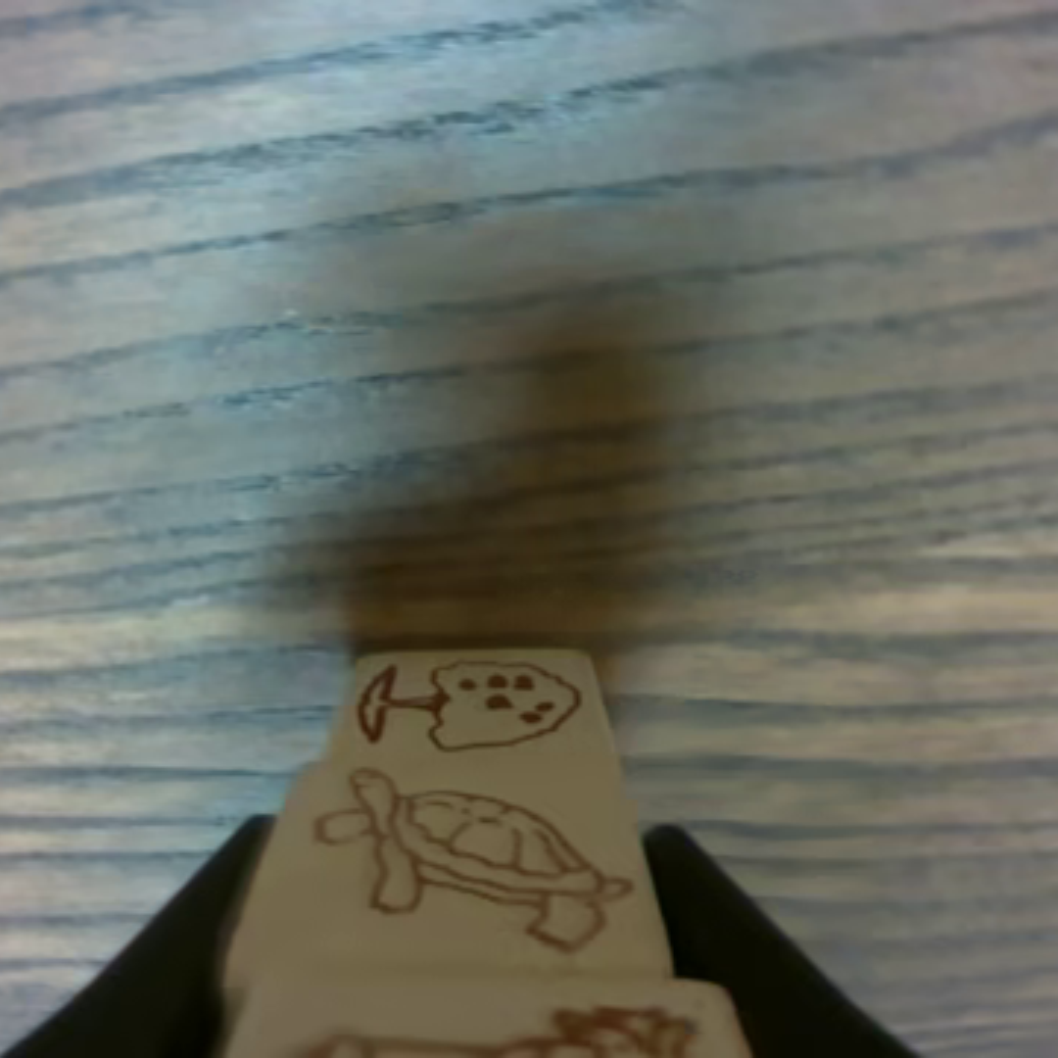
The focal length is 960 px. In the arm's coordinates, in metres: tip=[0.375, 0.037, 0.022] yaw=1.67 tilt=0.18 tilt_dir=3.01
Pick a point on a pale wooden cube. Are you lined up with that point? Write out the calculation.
Pale wooden cube: at (310, 1015)
Where the gripper would land: (477, 738)
Error right in the picture ≈ -0.012 m
Error up in the picture ≈ 0.014 m (measured parallel to the ground, though from here the point appears below the landing spot)
Picture right, in the arm's axes = (cos(yaw), sin(yaw)) = (cos(1.67), sin(1.67)) = (-0.099, 0.995)
Picture up, in the arm's axes = (-sin(yaw), cos(yaw)) = (-0.995, -0.099)
Move = error right × picture right + error up × picture up = -0.012 × (-0.099, 0.995) + 0.014 × (-0.995, -0.099) = (-0.013, -0.013) m
Target = tip + move = (0.375, 0.037) + (-0.013, -0.013) = (0.362, 0.024) m
Distance to move = √((-0.013)² + (-0.013)²) = 0.018 m
Lined up (within 0.02 m)? 0.018 < 0.02, so yes
